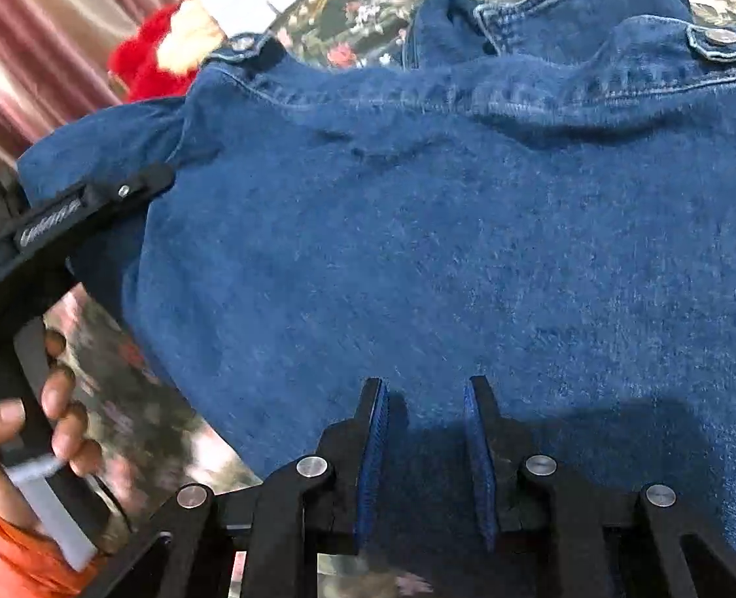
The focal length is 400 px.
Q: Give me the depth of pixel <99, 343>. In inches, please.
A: about 10.2 inches
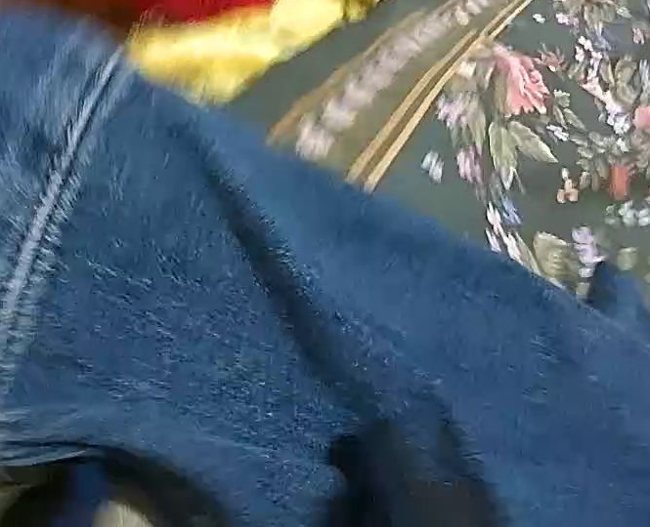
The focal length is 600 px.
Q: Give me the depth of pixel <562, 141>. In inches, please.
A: about 12.4 inches
